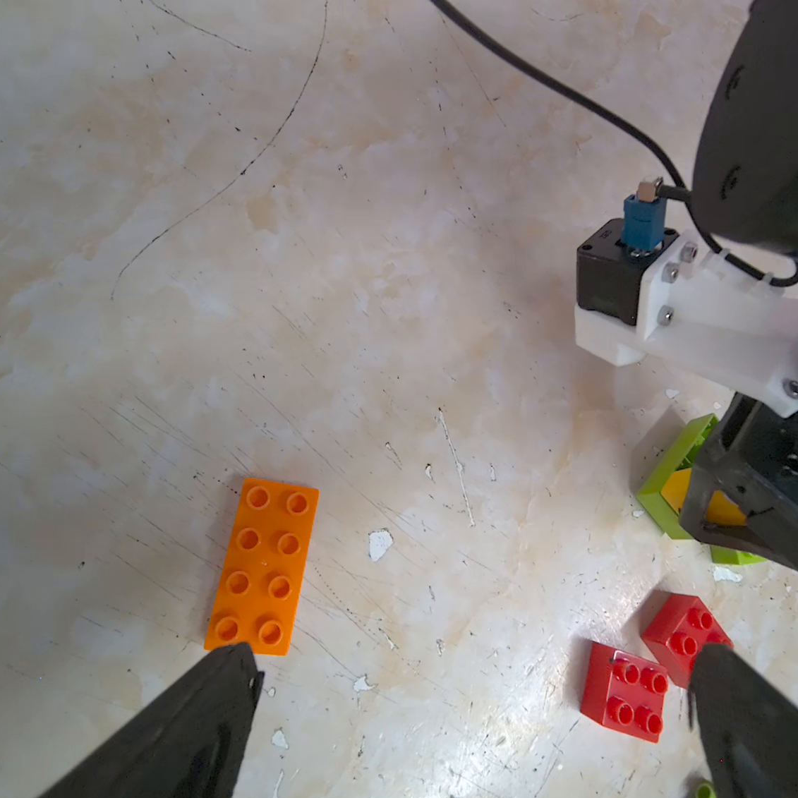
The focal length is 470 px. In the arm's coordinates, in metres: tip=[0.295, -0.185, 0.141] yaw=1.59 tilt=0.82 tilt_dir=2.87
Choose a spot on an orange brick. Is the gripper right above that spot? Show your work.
Orange brick: at (262, 564)
Spot straight below the gripper: (381, 612)
Offset right in the image ≈ -0.052 m
Offset up in the image ≈ 0.019 m
Image right, in the arm's axes = (cos(yaw), sin(yaw)) = (cos(1.59), sin(1.59)) = (-0.019, 1.000)
Image up, in the arm's axes = (-sin(yaw), cos(yaw)) = (-1.000, -0.019)
Move = offset right * image right + offset up * image up = -0.052 * (-0.019, 1.000) + 0.019 * (-1.000, -0.019) = (-0.018, -0.052) m
Target = tip + move = (0.295, -0.185) + (-0.018, -0.052) = (0.277, -0.237) m
Length of the move = sqrt((-0.018)^2 + (-0.052)^2) = 0.055 m
Lined up (within 0.02 m)? 0.055 >= 0.02, so no
